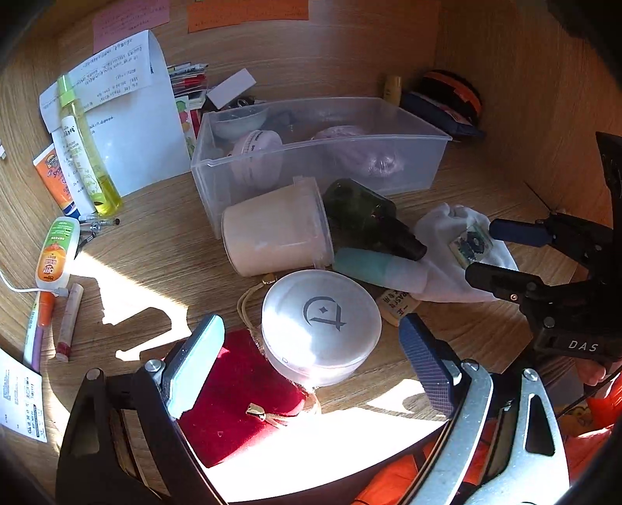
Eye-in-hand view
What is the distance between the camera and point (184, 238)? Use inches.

Approx. 8.2 inches

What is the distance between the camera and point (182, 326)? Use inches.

Approx. 6.0 inches

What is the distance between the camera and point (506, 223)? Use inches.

Approx. 5.8 inches

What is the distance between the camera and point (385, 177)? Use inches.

Approx. 8.9 inches

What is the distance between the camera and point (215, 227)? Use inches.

Approx. 7.8 inches

